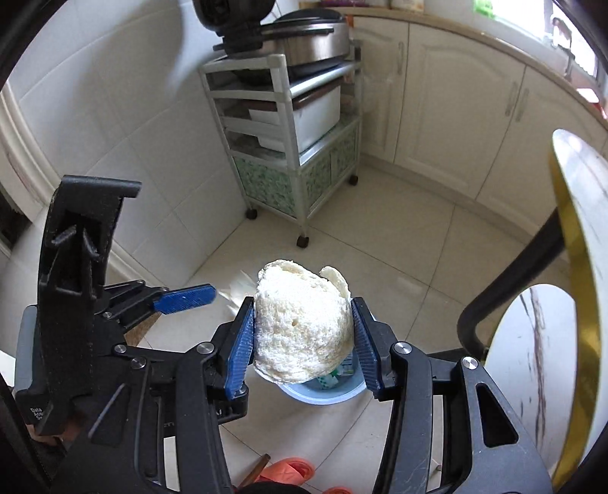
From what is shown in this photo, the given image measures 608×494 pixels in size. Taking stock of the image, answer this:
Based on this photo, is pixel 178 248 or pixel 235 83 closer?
pixel 235 83

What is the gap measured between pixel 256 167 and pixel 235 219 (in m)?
0.33

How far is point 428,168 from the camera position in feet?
3.00

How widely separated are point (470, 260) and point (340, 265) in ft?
1.84

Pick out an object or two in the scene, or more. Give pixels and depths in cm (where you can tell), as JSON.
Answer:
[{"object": "bun", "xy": [300, 335], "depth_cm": 10.4}, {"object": "marble-topped stool", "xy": [531, 360]}]

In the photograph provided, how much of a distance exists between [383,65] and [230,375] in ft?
3.30

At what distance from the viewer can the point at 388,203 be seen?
100.3cm

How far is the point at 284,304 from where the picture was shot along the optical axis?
109mm

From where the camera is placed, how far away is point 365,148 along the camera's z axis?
1.06m

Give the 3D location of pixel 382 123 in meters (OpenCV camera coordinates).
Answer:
(0.360, -0.532, 0.894)

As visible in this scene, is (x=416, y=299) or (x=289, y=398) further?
(x=416, y=299)

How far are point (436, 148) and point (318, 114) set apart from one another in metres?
0.55

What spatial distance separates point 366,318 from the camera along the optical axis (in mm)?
99

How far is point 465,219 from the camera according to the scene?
35.50 inches

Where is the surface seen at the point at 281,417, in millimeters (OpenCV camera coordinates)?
(-61, 535, 579)

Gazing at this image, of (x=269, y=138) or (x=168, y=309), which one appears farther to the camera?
(x=269, y=138)

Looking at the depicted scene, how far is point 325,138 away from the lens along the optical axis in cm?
74.5

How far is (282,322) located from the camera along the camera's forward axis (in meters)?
0.11
